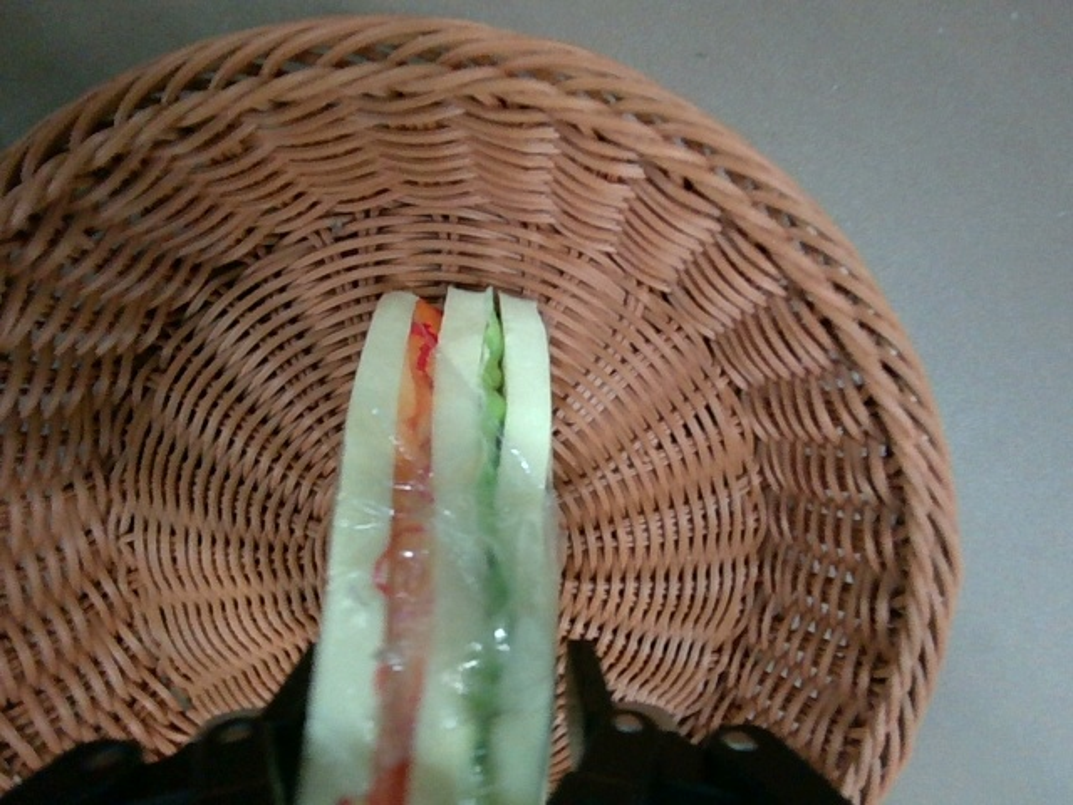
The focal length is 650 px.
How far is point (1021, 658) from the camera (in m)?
0.242
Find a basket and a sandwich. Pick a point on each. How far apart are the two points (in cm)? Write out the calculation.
Basket: at (210, 222), depth ≈ 18.2 cm
Sandwich: at (433, 661), depth ≈ 13.4 cm
Gap in the image plane ≈ 12.6 cm
Depth gap = 18.2 − 13.4 = 4.8 cm
Straight-line distance = √(gap in the image plane² + depth gap²) = √(12.6² + 4.8²) = 13.5 cm
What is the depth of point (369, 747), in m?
0.123
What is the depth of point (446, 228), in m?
0.192
